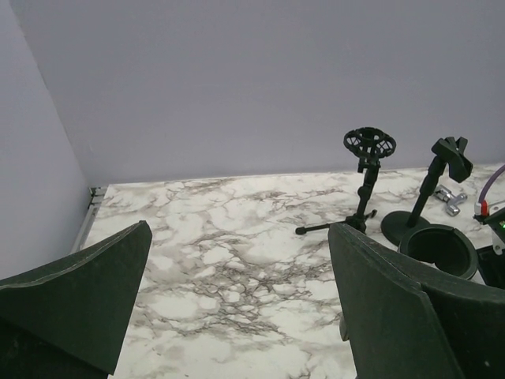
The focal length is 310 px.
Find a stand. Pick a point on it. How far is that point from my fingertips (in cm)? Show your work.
Where the fingertips would meet: pixel (241, 232), depth ~ 14.9 cm
Stand: pixel (450, 150), depth ~ 50.3 cm
Ahead = object depth - fingertip depth = 50.3 - 14.9 = 35.4 cm
Right of the fingertips ~ 32.8 cm
Down from the fingertips ~ -8.9 cm
Distance = sqrt(ahead**2 + right**2 + down**2) = sqrt(35.4**2 + 32.8**2 + (-8.9)**2) = 49.1 cm
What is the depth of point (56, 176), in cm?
62.8
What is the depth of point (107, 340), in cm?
10.6
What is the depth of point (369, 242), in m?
0.114
